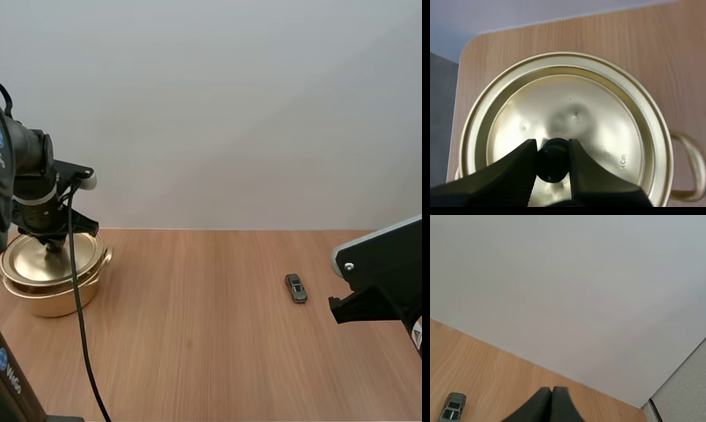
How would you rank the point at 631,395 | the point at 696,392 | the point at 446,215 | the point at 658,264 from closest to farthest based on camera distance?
1. the point at 446,215
2. the point at 658,264
3. the point at 696,392
4. the point at 631,395

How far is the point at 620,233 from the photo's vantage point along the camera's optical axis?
0.43 metres

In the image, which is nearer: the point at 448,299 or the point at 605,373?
the point at 448,299

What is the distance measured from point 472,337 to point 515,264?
7.23 inches

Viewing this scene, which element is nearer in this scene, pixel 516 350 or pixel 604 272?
pixel 604 272

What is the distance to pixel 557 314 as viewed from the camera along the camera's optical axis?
495 mm

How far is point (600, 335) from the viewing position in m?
0.52

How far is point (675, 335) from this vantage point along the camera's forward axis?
53.0cm

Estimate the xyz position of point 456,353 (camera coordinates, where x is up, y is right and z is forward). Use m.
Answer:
(-0.065, -0.206, 0.443)

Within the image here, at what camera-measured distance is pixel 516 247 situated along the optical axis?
17.22 inches

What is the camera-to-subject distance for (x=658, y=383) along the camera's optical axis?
0.59 metres

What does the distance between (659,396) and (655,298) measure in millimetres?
275

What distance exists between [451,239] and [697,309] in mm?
510

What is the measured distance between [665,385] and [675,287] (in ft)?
0.87

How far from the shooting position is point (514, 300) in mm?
479

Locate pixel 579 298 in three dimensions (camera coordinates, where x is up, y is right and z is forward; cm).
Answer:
(4.0, 2.4, 48.2)

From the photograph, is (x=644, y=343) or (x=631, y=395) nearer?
(x=644, y=343)

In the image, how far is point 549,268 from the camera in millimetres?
454

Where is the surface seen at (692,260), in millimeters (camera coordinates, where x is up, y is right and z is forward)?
(116, 249, 462)

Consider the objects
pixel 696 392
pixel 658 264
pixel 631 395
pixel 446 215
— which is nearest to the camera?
pixel 446 215

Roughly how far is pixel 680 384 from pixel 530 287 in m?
0.42

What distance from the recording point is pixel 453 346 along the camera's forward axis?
1.479ft

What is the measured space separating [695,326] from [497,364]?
44.1 centimetres
